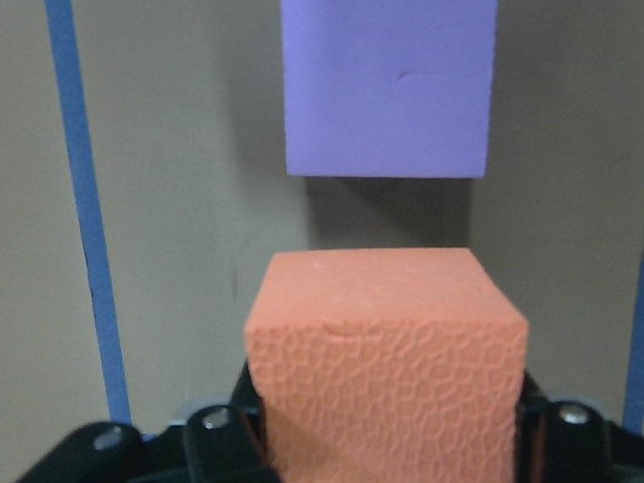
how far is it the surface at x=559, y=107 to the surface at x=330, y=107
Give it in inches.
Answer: 4.2 inches
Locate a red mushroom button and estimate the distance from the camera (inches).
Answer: I can't spot any red mushroom button.
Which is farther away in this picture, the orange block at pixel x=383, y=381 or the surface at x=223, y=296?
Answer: The surface at x=223, y=296
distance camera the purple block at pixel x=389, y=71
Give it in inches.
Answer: 5.9 inches
